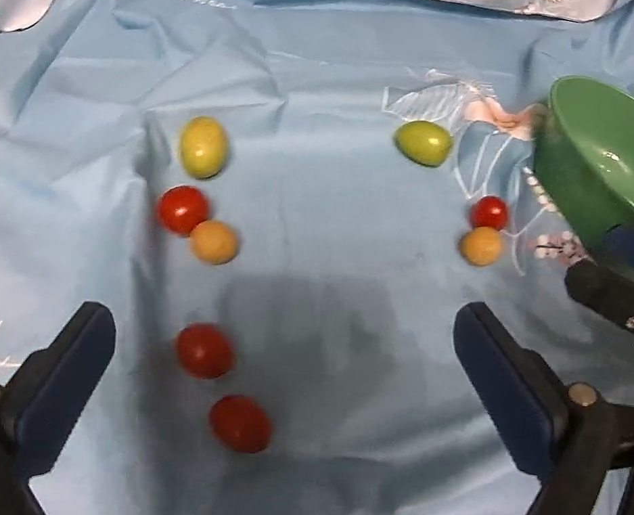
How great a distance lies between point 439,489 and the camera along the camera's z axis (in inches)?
6.69

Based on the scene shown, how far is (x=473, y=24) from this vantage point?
1.721 ft

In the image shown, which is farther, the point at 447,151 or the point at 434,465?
the point at 447,151

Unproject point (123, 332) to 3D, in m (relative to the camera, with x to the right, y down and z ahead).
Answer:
(-0.090, 0.038, 0.180)

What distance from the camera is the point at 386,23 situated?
47.8 centimetres

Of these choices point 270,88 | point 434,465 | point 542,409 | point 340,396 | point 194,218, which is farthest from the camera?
point 270,88

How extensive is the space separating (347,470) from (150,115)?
0.844ft

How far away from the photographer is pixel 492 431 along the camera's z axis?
0.630 feet

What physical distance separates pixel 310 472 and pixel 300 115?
0.25 metres

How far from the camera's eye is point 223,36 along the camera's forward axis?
34.3 cm

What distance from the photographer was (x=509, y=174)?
11.61 inches

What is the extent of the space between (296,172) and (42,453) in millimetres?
258

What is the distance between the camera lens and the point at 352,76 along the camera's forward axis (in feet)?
1.22

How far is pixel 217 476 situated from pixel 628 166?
18.12 inches

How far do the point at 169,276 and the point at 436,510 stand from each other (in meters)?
0.19

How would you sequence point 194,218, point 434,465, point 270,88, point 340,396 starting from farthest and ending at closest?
point 270,88, point 194,218, point 340,396, point 434,465

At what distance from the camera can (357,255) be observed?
0.864ft

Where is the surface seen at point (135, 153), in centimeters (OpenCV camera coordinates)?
(-11.5, -6.3, 23.8)

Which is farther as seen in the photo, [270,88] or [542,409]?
[270,88]

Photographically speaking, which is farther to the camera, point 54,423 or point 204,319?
point 204,319

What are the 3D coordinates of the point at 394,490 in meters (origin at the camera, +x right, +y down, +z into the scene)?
(0.037, 0.109, 0.168)

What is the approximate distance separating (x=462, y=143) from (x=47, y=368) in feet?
1.07

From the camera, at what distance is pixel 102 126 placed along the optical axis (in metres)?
0.26
